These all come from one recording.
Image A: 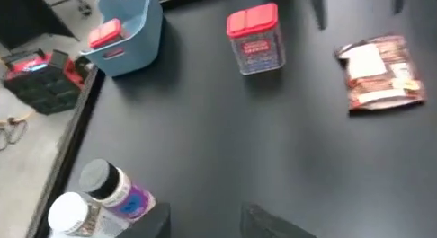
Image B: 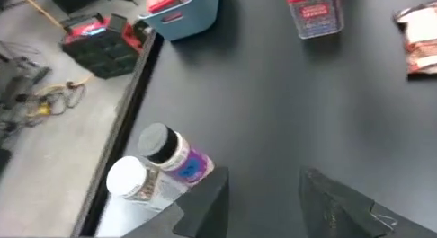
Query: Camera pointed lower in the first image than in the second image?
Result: no
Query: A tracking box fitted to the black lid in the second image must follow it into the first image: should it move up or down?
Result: down
